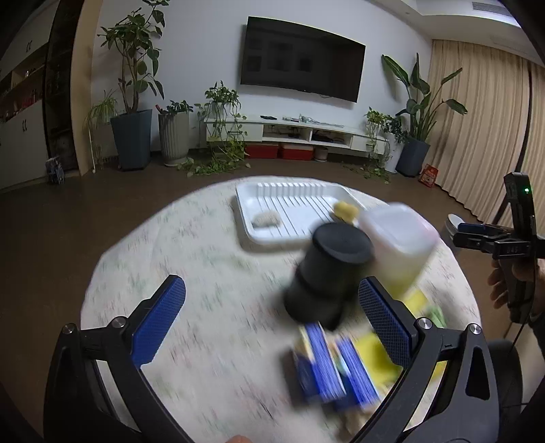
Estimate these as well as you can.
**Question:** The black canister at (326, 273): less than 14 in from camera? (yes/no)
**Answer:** yes

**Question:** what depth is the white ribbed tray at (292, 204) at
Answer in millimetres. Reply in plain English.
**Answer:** Measured from the camera, the white ribbed tray at (292, 204) is 473 mm away.

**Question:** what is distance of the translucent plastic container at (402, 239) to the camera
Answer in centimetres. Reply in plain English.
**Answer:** The translucent plastic container at (402, 239) sits 20.0 cm from the camera.

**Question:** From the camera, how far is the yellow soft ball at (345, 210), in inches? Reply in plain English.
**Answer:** The distance from the camera to the yellow soft ball at (345, 210) is 16.6 in.

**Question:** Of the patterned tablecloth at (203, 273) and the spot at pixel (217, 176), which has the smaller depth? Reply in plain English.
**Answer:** Comparing how far the patterned tablecloth at (203, 273) and the spot at pixel (217, 176) are from the camera, the nearer is the patterned tablecloth at (203, 273).

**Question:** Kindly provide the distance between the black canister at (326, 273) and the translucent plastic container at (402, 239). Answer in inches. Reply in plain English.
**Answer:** The 3D distance between the black canister at (326, 273) and the translucent plastic container at (402, 239) comes to 3.9 in.

